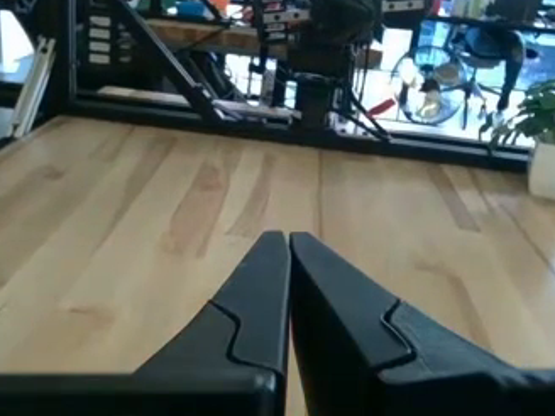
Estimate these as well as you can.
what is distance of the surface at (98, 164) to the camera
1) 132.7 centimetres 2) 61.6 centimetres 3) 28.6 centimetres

2) 61.6 centimetres

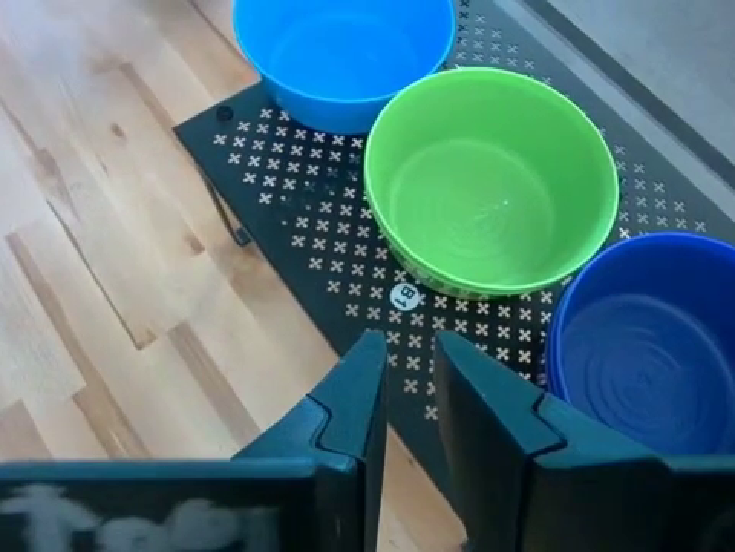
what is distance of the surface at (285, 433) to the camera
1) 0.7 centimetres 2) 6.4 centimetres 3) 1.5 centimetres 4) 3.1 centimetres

2) 6.4 centimetres

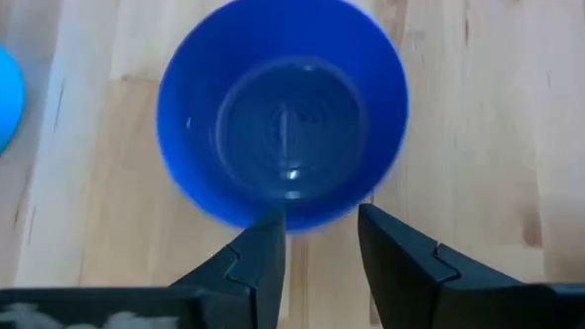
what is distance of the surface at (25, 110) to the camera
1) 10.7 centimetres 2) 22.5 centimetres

2) 22.5 centimetres

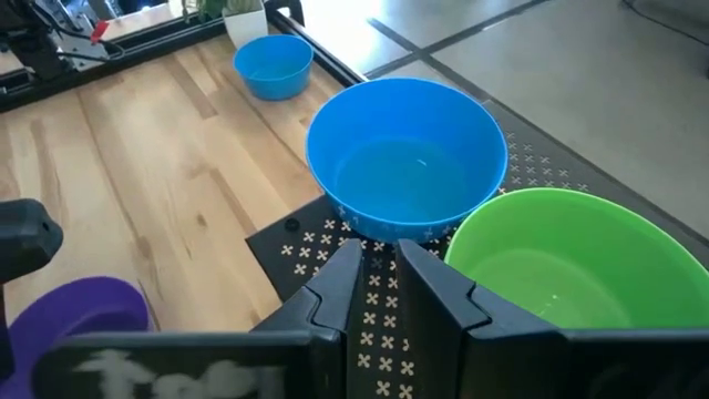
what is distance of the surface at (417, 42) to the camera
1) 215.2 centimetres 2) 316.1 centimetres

1) 215.2 centimetres

